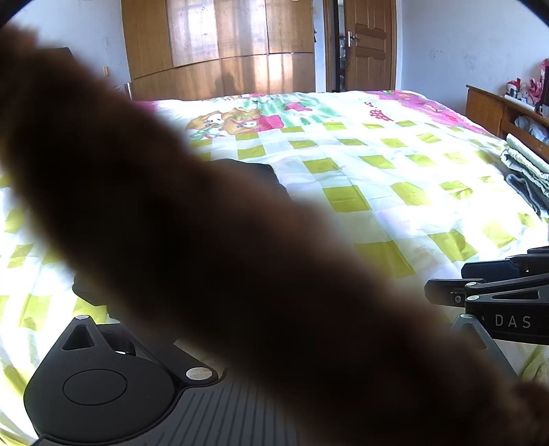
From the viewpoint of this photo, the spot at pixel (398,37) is 2144 mm away.
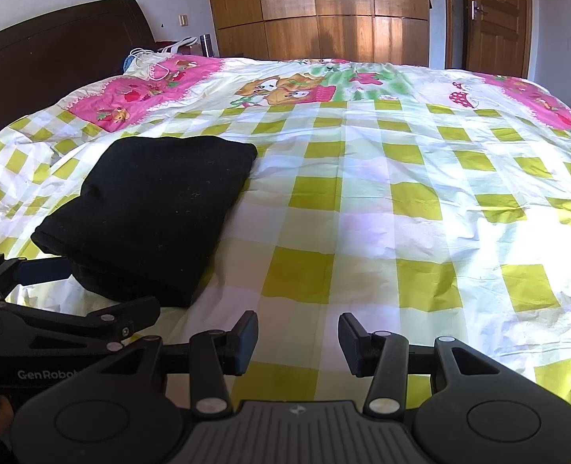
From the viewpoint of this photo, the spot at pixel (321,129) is 466 mm away.
